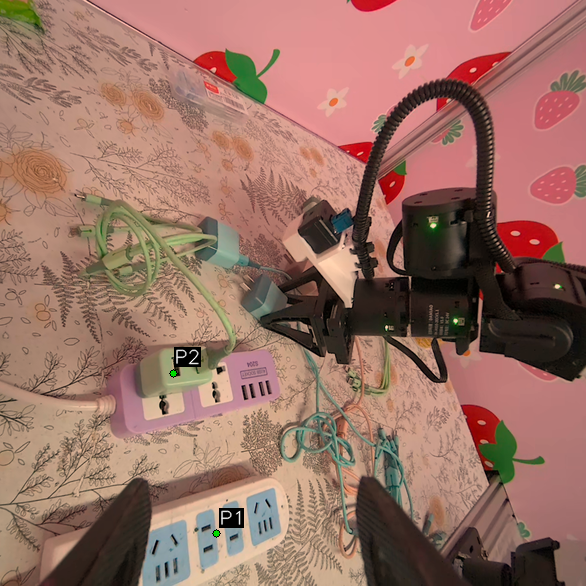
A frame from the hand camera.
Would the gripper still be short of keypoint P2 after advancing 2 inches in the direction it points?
Yes
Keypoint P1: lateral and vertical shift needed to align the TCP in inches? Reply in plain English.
The alignment correction needed for keypoint P1 in the tool frame is 1.1 inches to the left and 6.7 inches down.
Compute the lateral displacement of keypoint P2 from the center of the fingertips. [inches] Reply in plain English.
The side offset from the fingertips to keypoint P2 works out to 2.1 inches to the left.
